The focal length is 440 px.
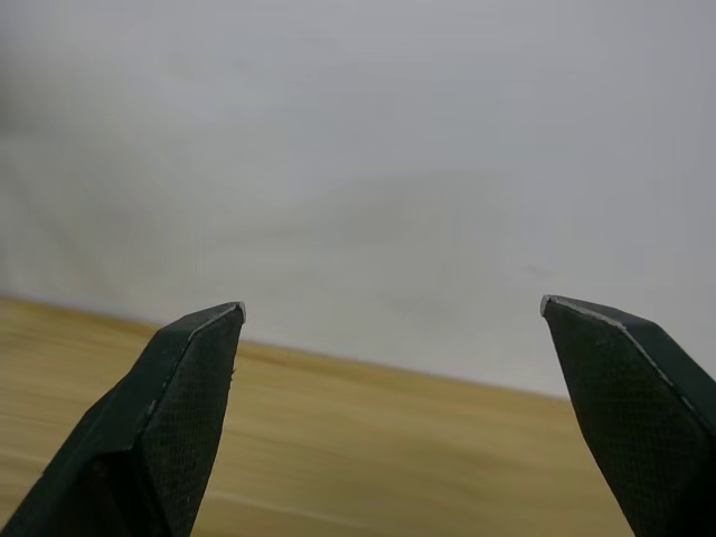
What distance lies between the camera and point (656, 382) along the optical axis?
0.064 m

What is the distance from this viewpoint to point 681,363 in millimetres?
68

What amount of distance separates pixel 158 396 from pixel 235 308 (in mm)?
41

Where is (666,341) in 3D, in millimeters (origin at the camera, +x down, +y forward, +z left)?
(11, 73, -52)

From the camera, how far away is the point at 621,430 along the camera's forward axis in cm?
7.1

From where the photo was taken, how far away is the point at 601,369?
0.077 meters

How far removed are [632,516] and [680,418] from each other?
22 millimetres

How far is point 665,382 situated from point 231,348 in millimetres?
80

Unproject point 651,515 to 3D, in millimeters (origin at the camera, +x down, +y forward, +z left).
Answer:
(36, 66, -44)

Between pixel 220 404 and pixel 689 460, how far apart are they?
0.252ft

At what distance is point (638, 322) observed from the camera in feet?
0.255

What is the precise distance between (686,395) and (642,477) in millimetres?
15

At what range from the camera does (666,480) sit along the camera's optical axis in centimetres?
6.2

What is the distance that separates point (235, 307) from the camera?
0.336 feet

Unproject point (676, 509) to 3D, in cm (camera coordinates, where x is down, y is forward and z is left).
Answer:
(3.3, 6.1, -4.5)

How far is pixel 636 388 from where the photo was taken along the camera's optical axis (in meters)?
0.068

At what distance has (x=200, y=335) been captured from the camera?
7.8 cm
